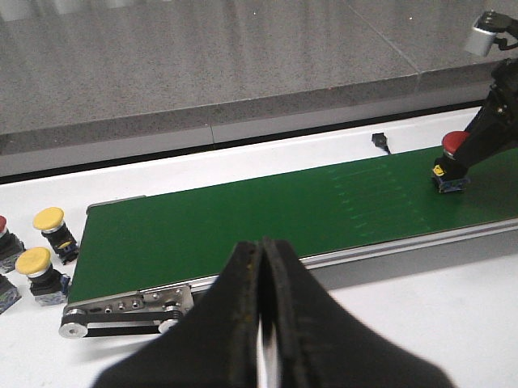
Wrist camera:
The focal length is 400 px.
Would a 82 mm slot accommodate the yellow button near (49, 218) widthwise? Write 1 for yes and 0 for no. 1
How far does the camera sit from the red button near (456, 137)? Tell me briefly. Close to 447 mm.
